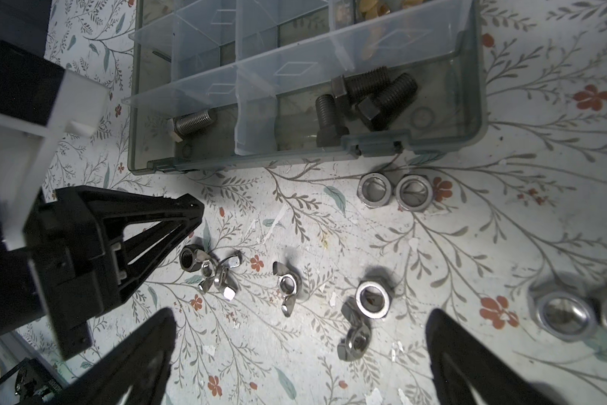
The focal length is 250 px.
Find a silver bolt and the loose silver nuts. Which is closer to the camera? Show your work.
Silver bolt: at (191, 121), depth ~ 26.3 cm
Loose silver nuts: at (373, 190), depth ~ 18.6 cm
Compare the depths: 18.6 < 26.3
Closer: loose silver nuts
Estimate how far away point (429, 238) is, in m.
0.173
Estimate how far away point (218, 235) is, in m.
0.258
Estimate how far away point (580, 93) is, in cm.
14.4
